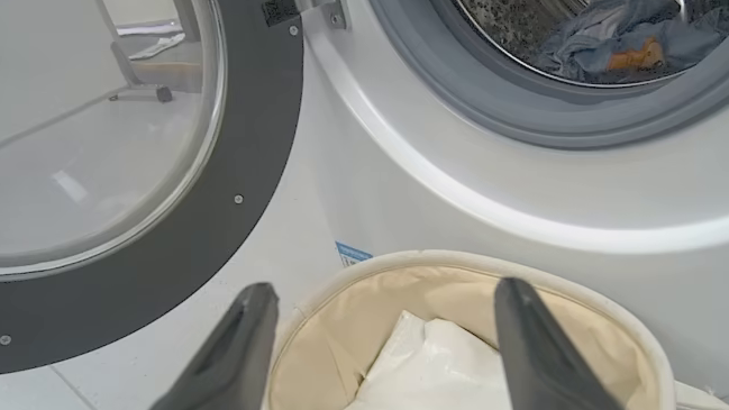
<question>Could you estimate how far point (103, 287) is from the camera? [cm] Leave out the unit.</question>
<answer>45.0</answer>
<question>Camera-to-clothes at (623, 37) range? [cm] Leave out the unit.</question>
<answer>46.4</answer>
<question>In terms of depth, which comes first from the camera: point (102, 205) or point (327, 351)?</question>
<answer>point (102, 205)</answer>
